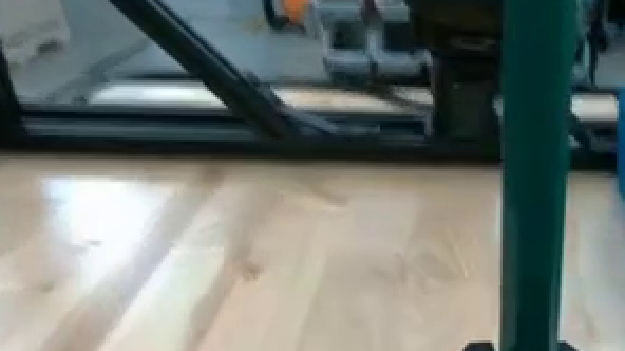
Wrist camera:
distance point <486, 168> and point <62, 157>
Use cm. Close to 31.5 centimeters.
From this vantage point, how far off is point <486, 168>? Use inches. Looks like 19.5 inches.
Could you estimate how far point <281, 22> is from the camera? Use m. Its depth is about 3.658 meters.
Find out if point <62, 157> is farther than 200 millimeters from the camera Yes.
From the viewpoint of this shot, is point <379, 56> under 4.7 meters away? Yes.
